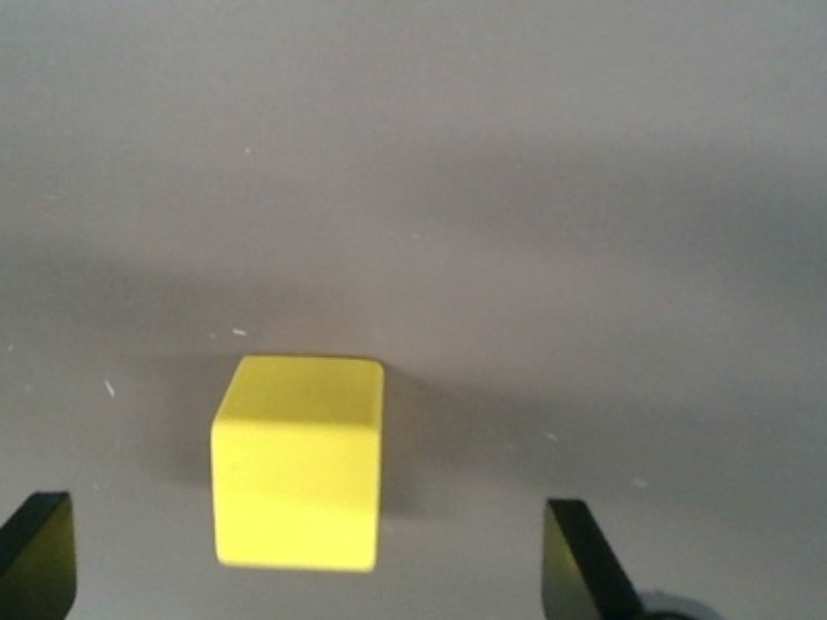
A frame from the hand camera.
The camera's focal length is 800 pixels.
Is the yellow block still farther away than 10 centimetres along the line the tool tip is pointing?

nope

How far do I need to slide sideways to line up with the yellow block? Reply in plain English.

That's 1.0 centimetres to the left.

